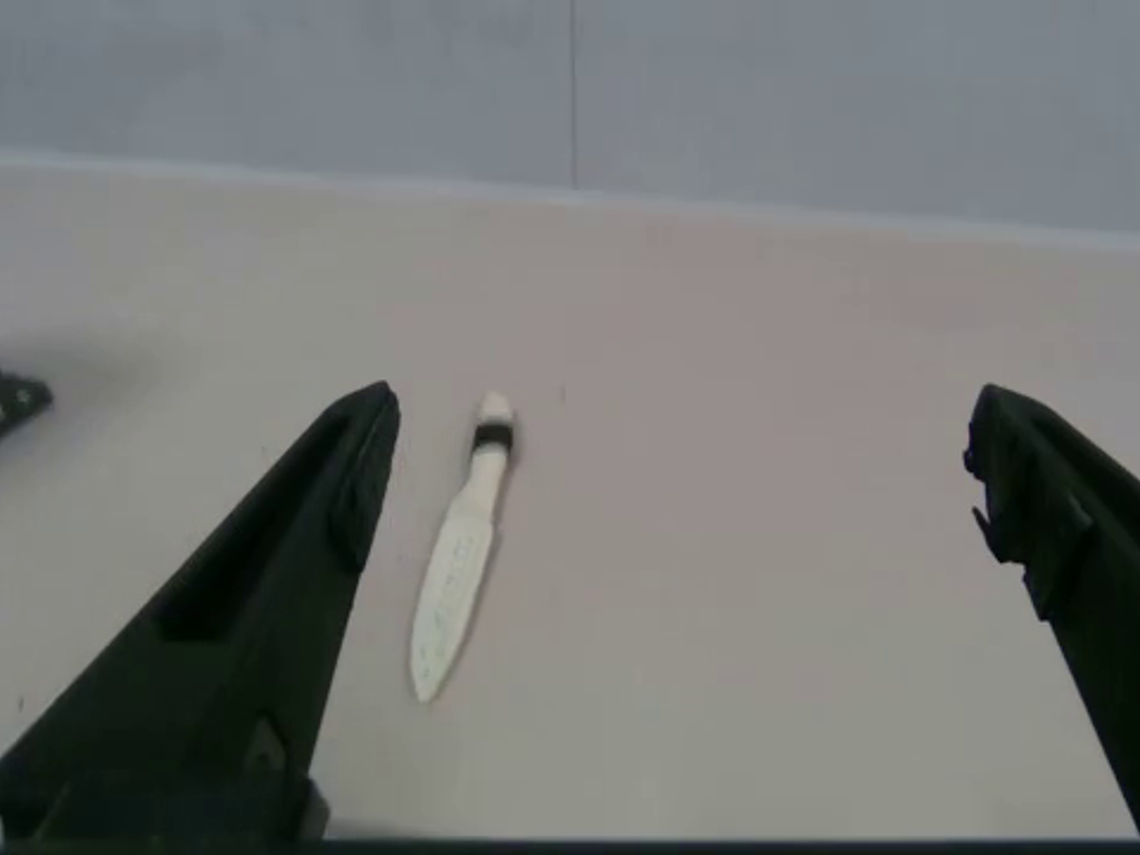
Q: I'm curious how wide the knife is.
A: 0.028 m
